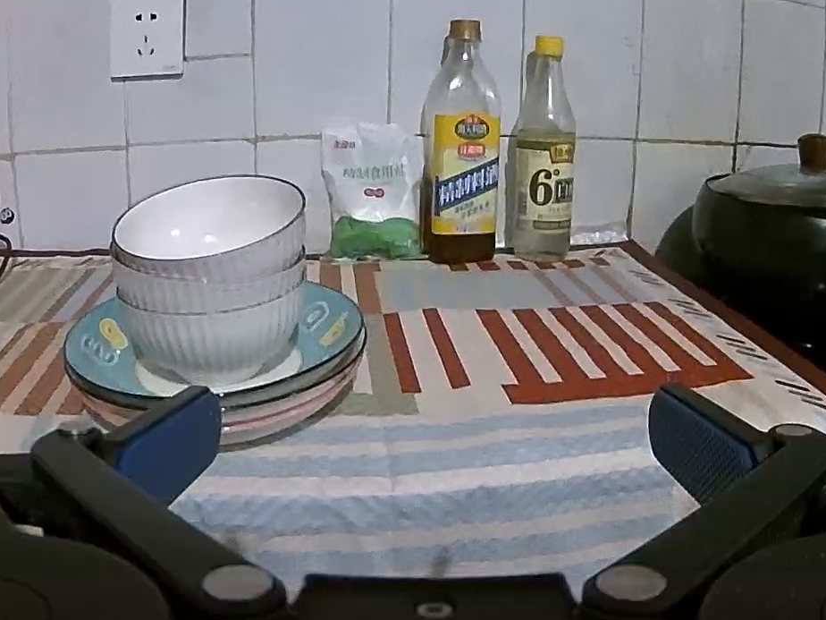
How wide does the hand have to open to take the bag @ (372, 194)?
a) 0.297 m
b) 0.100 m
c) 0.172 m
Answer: b
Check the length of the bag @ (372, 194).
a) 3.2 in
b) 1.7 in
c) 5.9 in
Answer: c
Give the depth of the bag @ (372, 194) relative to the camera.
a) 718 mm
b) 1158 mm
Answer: a
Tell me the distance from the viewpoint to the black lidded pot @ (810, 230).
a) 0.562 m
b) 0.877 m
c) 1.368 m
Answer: a
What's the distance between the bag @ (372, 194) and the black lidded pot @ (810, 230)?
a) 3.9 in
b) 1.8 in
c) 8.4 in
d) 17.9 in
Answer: d
